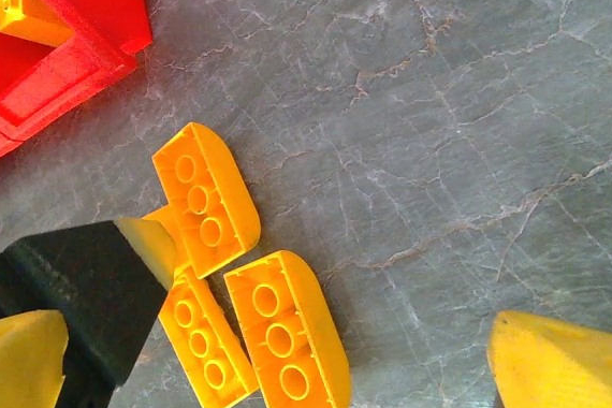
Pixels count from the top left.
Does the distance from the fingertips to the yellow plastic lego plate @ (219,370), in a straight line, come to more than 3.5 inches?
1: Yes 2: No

1

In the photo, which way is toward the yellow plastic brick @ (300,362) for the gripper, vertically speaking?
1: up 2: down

2

